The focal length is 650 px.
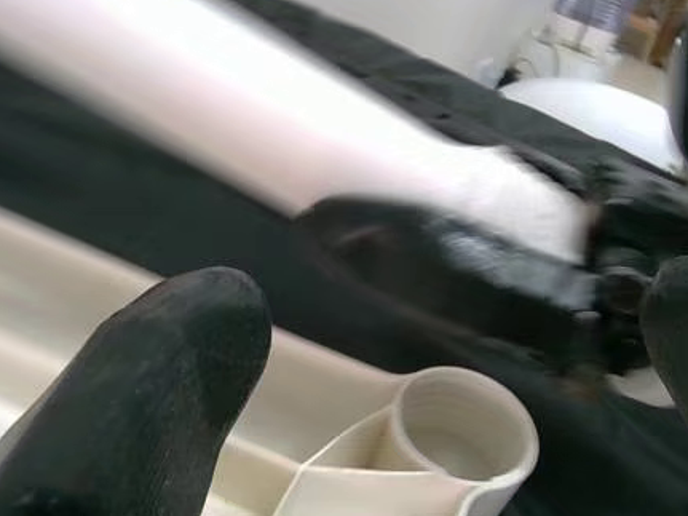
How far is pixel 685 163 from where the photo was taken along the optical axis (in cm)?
16.2

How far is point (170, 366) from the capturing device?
0.229 feet

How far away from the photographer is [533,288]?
15.4cm

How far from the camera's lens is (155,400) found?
6.6cm

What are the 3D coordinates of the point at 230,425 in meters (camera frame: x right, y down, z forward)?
(-0.016, 0.023, 0.090)

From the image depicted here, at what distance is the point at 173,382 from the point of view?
69 mm

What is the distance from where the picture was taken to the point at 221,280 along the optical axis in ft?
0.300

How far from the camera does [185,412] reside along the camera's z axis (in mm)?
72

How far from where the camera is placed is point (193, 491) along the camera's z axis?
7.7 cm

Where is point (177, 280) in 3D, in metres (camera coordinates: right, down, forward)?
(-0.023, 0.003, 0.092)

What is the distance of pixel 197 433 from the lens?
7.6 centimetres

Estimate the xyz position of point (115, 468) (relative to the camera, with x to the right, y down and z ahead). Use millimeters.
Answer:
(-21, 19, 60)
